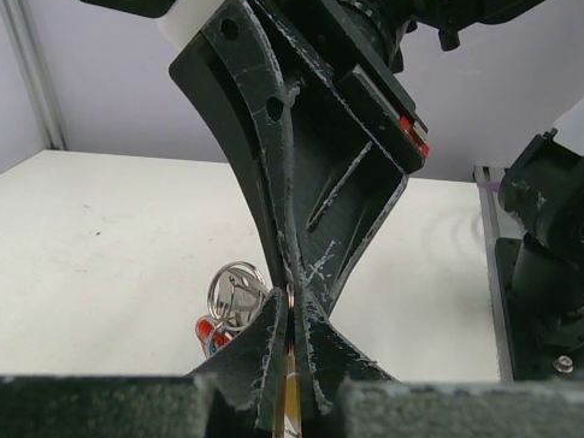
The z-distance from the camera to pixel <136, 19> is 72.7 cm.
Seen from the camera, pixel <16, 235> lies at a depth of 56.7 cm.
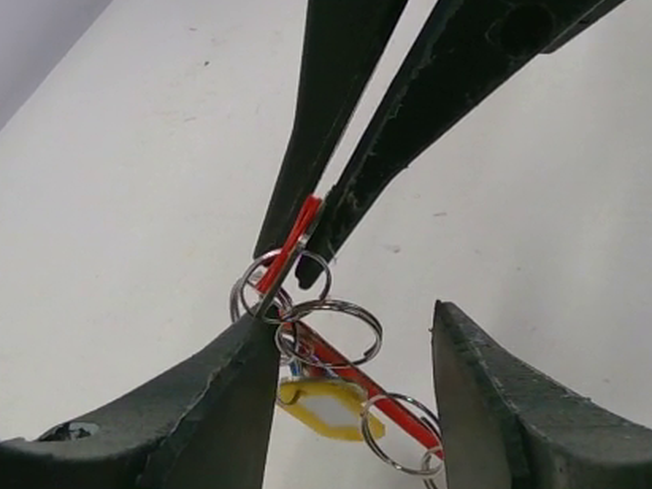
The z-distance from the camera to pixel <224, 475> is 8.5 cm.
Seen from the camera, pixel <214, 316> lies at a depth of 35.5 cm.
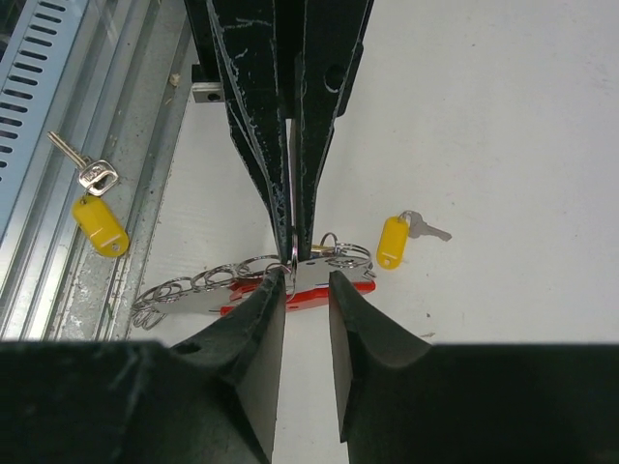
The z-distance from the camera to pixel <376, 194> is 33.5 cm.
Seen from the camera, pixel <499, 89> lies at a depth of 41.2 cm.
